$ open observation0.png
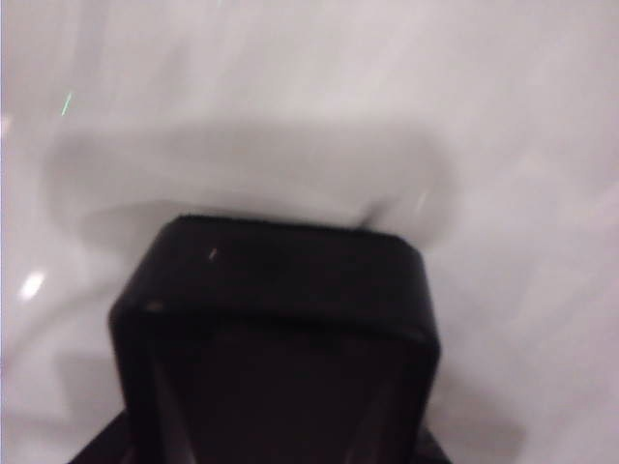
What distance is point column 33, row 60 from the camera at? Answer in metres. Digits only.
0.079
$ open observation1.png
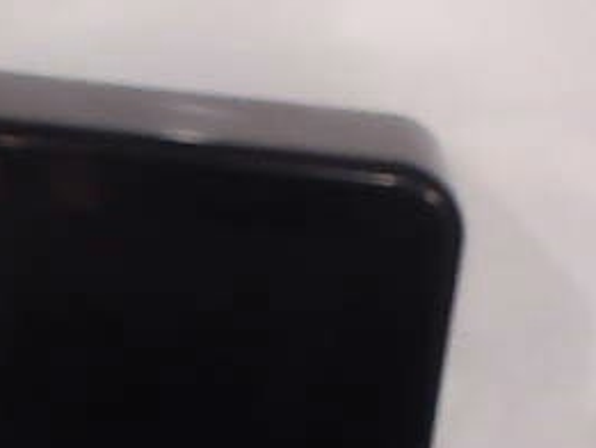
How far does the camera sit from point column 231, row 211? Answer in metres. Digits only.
0.097
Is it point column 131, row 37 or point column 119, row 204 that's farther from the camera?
point column 131, row 37
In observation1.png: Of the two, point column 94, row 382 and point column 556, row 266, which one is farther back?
point column 556, row 266
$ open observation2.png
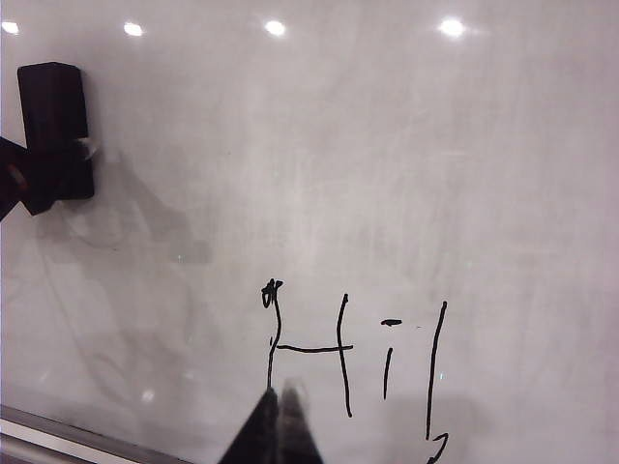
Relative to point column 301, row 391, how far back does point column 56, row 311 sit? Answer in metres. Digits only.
0.074
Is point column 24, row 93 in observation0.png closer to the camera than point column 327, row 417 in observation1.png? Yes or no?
yes
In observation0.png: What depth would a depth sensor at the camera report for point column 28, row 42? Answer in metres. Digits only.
0.077
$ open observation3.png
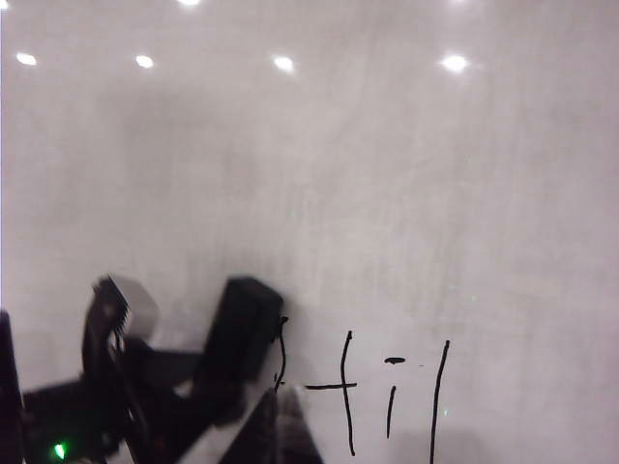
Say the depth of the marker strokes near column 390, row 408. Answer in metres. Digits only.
0.373
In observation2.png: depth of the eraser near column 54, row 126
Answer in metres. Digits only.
0.380
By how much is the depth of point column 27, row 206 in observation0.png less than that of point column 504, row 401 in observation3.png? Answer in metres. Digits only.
0.251
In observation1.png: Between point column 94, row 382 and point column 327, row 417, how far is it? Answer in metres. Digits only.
0.023
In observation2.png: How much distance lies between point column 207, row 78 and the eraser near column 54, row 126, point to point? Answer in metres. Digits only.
0.138
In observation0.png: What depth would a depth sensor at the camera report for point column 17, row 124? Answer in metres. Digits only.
0.084
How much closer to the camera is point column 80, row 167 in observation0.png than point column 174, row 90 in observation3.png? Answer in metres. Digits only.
0.325
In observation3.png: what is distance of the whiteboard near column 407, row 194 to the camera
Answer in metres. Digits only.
0.353
